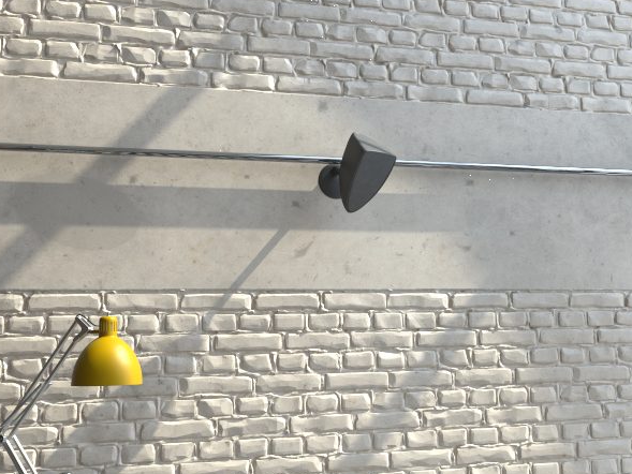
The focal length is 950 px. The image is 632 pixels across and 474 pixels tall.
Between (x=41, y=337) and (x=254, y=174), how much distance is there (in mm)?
981

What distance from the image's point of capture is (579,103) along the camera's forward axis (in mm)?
4108

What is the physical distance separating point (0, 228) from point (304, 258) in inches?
43.7

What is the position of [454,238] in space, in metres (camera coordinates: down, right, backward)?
(0.01, 0.57, -3.87)

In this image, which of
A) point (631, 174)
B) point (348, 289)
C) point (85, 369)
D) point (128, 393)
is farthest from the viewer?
point (631, 174)

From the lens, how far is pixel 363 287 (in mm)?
3750

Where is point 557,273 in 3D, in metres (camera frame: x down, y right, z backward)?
(0.16, 1.02, -3.97)

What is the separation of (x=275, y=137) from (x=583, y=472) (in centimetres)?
186

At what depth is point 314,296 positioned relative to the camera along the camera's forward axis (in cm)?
370

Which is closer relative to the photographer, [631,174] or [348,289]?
[348,289]

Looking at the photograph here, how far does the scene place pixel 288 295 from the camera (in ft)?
12.0

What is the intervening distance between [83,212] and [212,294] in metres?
0.56

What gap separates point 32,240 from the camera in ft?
11.4

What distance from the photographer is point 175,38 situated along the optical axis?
368 centimetres

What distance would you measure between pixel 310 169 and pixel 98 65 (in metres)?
0.90

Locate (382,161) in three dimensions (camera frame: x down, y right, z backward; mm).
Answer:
(-282, 248, -3523)

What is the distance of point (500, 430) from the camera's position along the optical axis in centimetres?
383

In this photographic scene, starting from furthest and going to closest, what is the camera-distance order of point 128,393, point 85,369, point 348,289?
point 348,289 → point 128,393 → point 85,369

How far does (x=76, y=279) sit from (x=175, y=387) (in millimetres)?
531

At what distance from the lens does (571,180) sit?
404cm

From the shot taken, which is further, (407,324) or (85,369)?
(407,324)

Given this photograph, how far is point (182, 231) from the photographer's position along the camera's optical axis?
3601 millimetres

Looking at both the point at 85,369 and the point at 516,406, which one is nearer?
the point at 85,369
